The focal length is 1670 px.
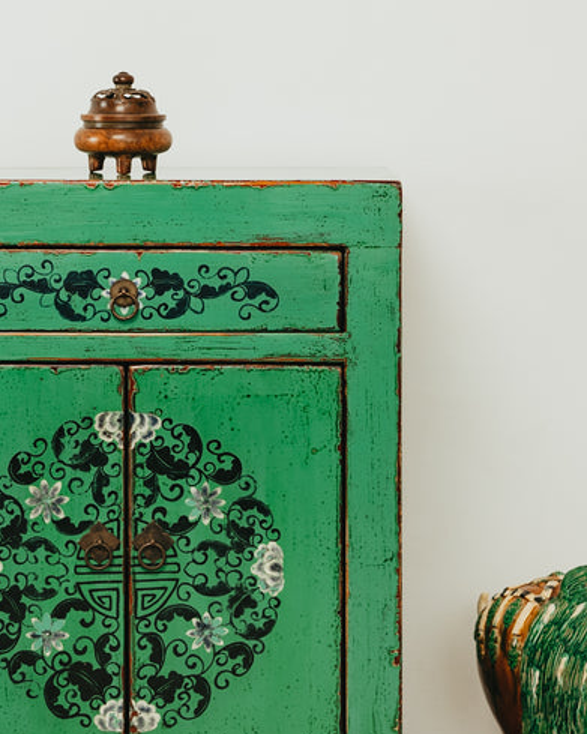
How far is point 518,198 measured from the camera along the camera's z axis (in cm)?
329

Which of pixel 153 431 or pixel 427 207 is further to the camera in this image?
pixel 427 207

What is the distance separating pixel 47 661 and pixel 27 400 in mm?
428

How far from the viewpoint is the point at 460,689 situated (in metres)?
3.29

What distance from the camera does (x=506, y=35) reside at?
3289mm

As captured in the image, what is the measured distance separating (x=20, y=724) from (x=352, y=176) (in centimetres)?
124

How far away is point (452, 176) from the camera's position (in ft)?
10.8

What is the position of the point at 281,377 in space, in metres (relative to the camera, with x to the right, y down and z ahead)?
(-0.02, 0.02, 2.72)

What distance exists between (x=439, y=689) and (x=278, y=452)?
2.67ft

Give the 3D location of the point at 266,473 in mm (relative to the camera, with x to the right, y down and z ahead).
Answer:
(-44, 174, 2727)

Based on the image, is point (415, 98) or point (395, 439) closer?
point (395, 439)

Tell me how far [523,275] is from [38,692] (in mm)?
1257

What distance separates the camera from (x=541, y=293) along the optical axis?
329 centimetres

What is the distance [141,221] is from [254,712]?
0.82m

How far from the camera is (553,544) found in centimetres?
328

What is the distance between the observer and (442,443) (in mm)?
3287

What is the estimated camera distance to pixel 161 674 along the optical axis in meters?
2.72

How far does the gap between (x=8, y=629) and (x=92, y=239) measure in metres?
0.65

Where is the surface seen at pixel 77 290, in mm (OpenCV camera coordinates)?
(-348, -123, 2703)

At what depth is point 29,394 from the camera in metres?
2.71
